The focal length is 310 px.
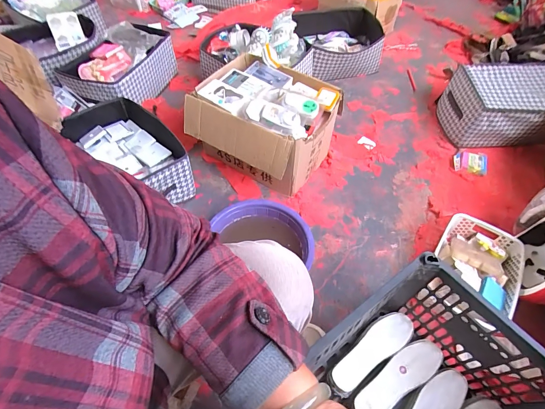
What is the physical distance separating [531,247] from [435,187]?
318 mm

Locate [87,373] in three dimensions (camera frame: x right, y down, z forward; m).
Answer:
(-0.125, 0.114, 0.206)

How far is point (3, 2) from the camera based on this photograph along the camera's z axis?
63.96 inches

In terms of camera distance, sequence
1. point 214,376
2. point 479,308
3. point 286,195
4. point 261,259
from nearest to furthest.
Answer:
point 214,376 → point 261,259 → point 479,308 → point 286,195

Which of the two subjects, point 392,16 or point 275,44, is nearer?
point 275,44

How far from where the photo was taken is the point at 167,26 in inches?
81.38

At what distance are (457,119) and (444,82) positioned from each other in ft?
1.052

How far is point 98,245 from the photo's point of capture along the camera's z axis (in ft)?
0.657

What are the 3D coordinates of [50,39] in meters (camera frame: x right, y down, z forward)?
(-1.064, -0.789, 1.458)

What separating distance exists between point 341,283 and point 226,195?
47.7 centimetres

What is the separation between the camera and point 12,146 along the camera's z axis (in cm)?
16.4

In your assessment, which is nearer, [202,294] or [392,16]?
[202,294]

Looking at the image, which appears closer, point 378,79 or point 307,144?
point 307,144

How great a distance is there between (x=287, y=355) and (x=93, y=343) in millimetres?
153

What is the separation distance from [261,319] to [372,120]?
121.5 cm

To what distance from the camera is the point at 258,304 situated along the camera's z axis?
300 mm

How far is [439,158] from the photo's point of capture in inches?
45.86

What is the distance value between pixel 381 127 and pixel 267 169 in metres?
0.642

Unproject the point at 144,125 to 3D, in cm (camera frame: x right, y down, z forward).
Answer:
(-46.2, -28.3, 110.4)

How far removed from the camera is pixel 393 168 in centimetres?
114.1

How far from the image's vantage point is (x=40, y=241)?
0.171 m

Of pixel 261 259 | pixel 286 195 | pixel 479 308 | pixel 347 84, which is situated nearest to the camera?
pixel 261 259

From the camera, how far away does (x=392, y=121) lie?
1306mm
